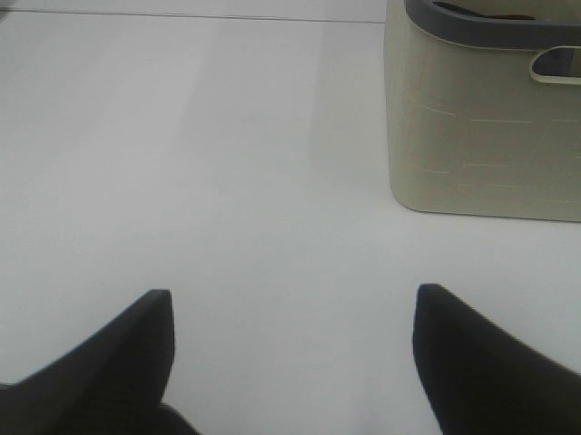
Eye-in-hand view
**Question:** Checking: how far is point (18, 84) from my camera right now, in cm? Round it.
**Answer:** approximately 59 cm

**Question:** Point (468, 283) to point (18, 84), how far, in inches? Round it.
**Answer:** approximately 23 in

